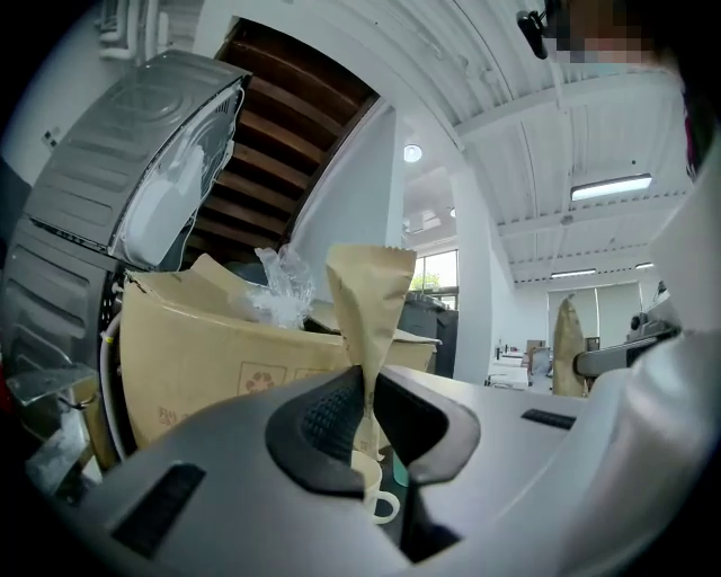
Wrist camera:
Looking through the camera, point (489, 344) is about 92.5 cm away.
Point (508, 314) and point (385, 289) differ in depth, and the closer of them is point (385, 289).
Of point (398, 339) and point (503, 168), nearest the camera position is point (398, 339).
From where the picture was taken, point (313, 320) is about 32.0 cm away.
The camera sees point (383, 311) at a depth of 9.8 cm.
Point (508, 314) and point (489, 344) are 512.5 cm apart.
